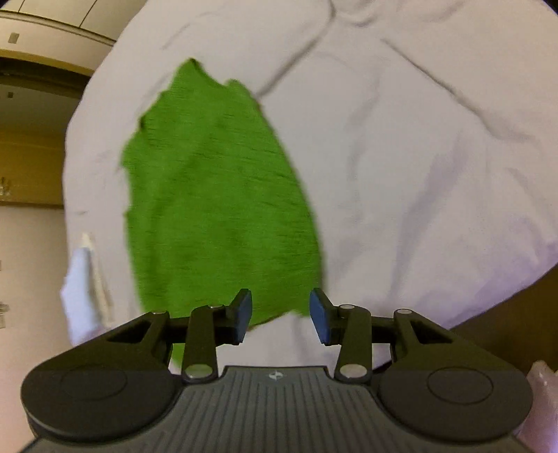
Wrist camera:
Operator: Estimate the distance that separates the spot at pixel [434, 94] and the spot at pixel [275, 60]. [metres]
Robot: 0.260
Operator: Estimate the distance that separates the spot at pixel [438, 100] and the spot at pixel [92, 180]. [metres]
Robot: 0.978
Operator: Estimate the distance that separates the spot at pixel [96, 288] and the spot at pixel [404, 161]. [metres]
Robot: 0.780
